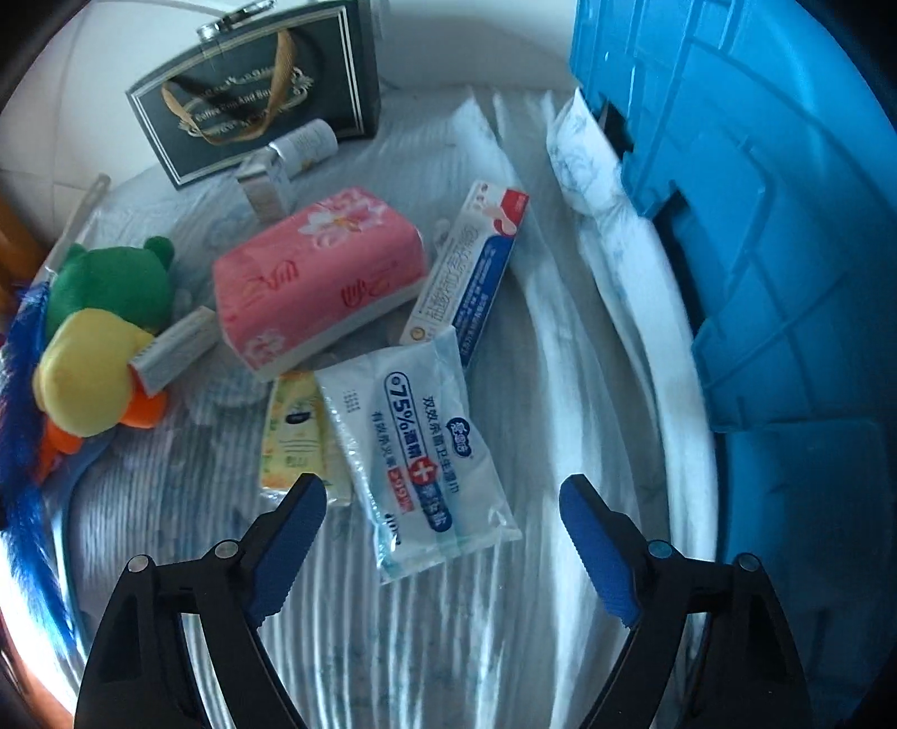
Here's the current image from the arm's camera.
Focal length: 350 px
Q: I'm wondering whether the wet wipes pack seen at 428,487 is less wide than 30 millimetres.
(1) No
(2) Yes
A: 1
